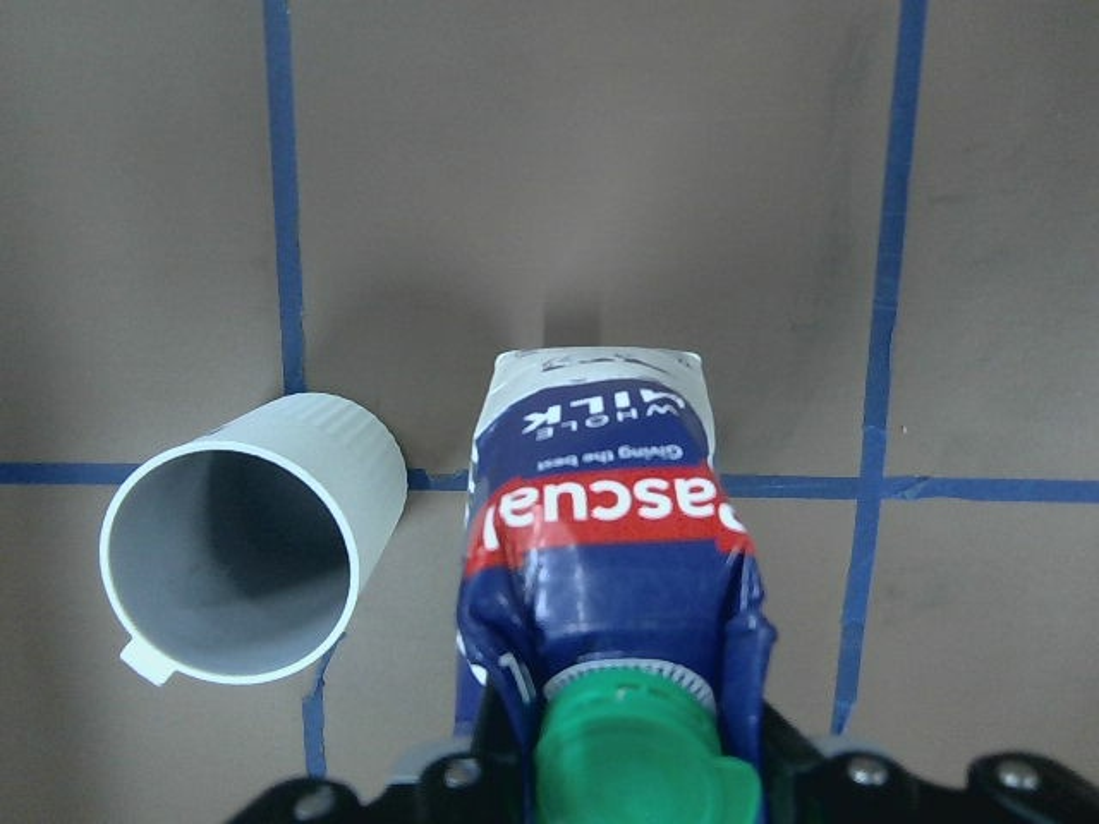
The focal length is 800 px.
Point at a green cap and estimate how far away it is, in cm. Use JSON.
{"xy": [627, 754], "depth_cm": 12.5}
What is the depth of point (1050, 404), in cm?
33.1
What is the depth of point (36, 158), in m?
0.322
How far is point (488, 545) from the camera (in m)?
0.159
